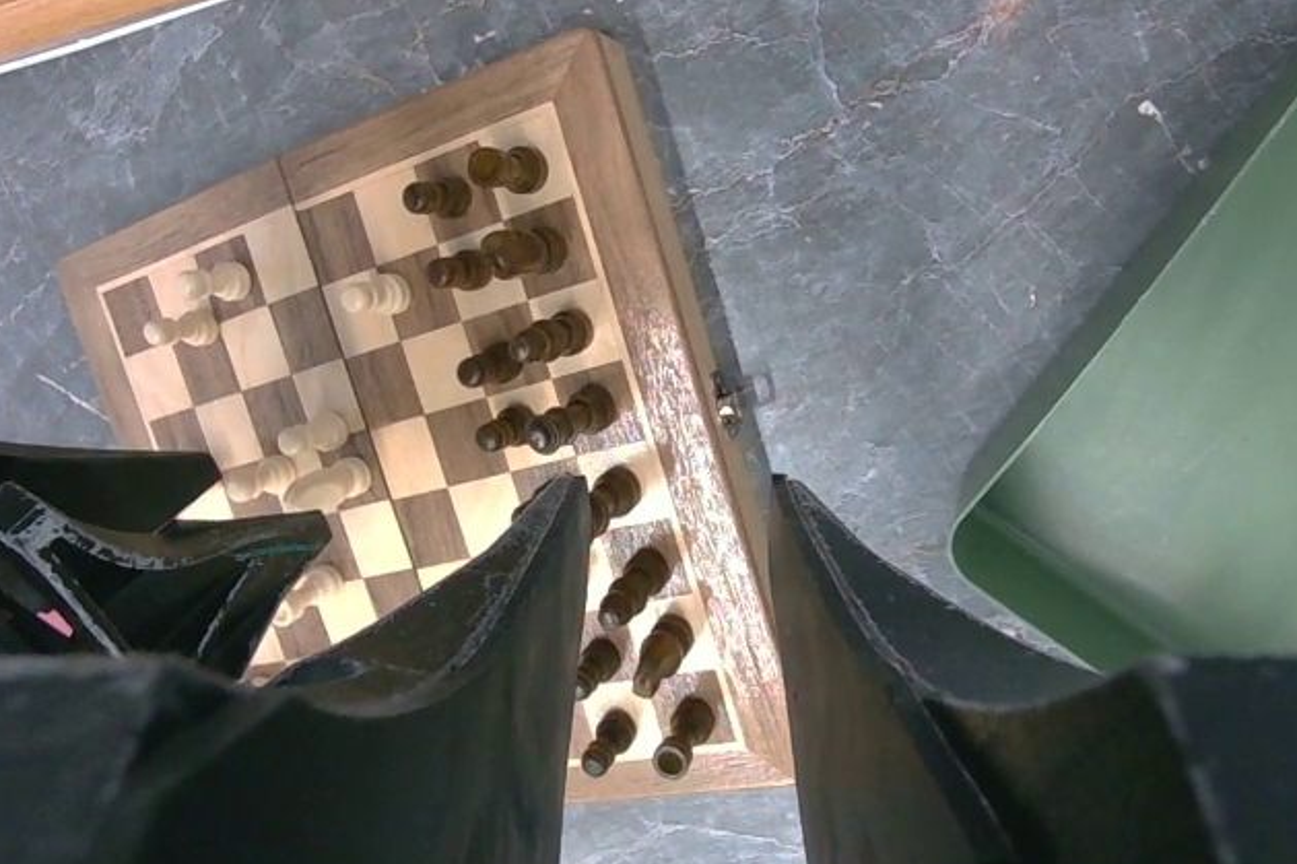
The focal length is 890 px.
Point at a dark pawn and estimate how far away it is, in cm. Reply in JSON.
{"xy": [617, 730], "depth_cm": 34.8}
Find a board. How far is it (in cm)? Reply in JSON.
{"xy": [308, 217], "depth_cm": 35.6}
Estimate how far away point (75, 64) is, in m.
0.410
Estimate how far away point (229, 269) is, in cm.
36.3
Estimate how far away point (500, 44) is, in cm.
34.4
